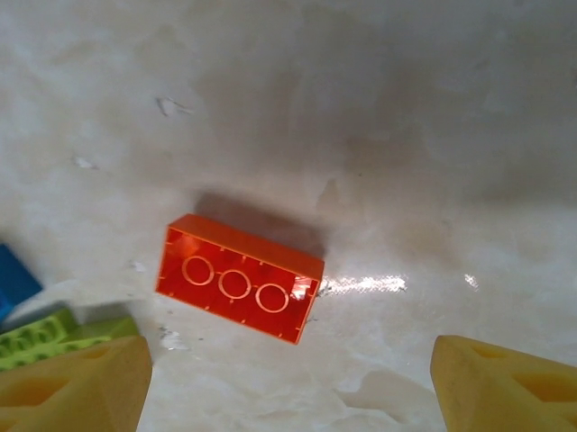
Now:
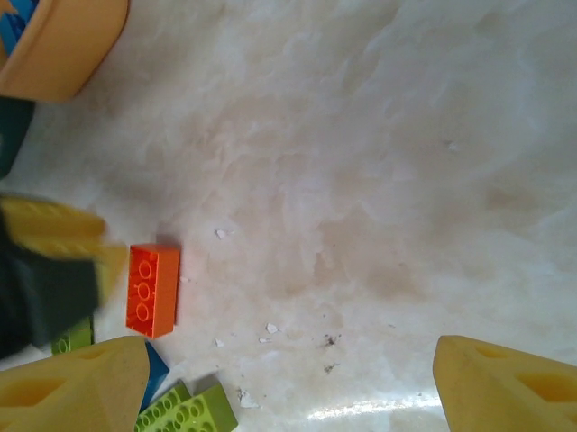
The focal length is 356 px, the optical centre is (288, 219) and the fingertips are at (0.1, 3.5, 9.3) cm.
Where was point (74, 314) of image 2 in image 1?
out of view
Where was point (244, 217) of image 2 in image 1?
[219, 91]
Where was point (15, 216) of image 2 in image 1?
out of view
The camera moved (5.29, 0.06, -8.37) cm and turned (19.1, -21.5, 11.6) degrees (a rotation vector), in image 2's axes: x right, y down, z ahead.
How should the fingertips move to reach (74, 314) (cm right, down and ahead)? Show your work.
In image 1: out of view, so can't triangulate
Estimated depth ≈ 19.5 cm
Right of the camera ≈ -11.9 cm
Down from the camera ≈ 5.3 cm
From the fingertips = (right, down, depth) − fingertips = (-11.9, 5.3, 19.5) − (0.1, 3.5, 9.3) = (-12.0, 1.8, 10.2) cm
Would the fingertips close on that exact spot? no
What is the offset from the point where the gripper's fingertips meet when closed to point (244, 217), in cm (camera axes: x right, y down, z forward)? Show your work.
In image 1: (219, 91)
Lens distortion: small
Without the rotation = (219, 91) rotated by (-19.1, 21.5, -11.6) degrees = (343, 218)
Disparity in x = 343 − 244 = 99 px
Pixels from centre = 343 − 288 = 55 px
Depth = (focal length × move right − pixels from centre × move ahead) / disparity = (356 × 5.29 − 55 × (-8.37)) / 99 = (1883.24 − (-460.35)) / 99 = 2343.59 / 99 = 23.7 cm
Right of the camera = (x − centre x) × depth / focal length = (244 − 288) × 23.7 / 356 = -2.9 cm
Down from the camera = (y − centre y) × depth / focal length = (217 − 219) × 23.7 / 356 = -0.1 cm
From the fingertips = (right, down, depth) − fingertips = (-2.9, -0.1, 23.7) − (0.1, 3.5, 9.3) = (-3.0, -3.6, 14.4) cm
Would the fingertips close on that exact spot? no
